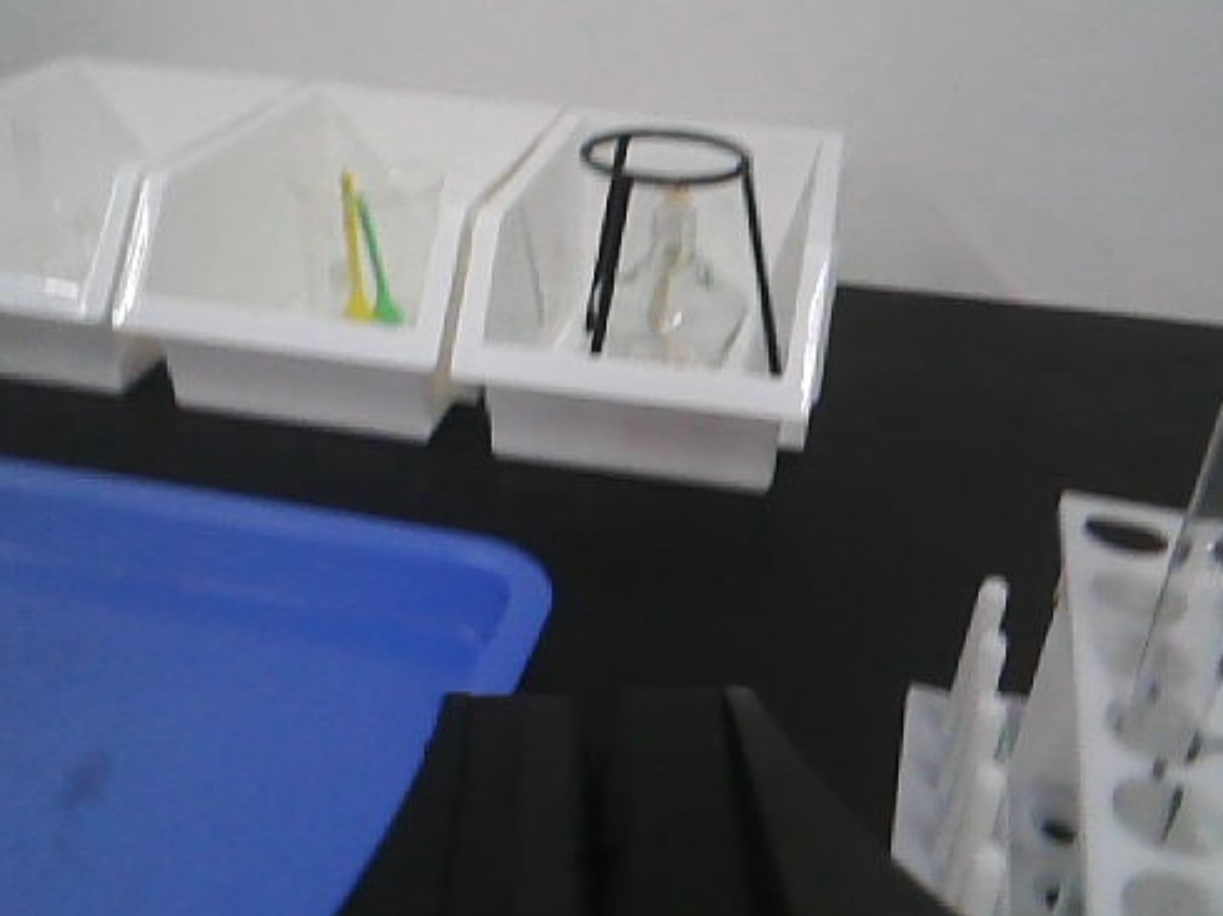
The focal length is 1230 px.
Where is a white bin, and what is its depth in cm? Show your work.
Position in the image: (235, 285)
Edge pixels: (137, 221), (461, 270)
Span in pixels = √((461 − 137)² + (270 − 221)²) = 328 px
Actual span ≈ 15.5 cm
Distance from the camera = focal length × actual span / span in pixels = 1230 × 15.5 / 328 = 58.1 cm
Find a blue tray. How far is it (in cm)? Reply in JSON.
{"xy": [113, 717], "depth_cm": 41.4}
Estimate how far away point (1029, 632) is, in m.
0.475
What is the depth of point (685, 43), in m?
0.729
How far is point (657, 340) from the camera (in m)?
0.599
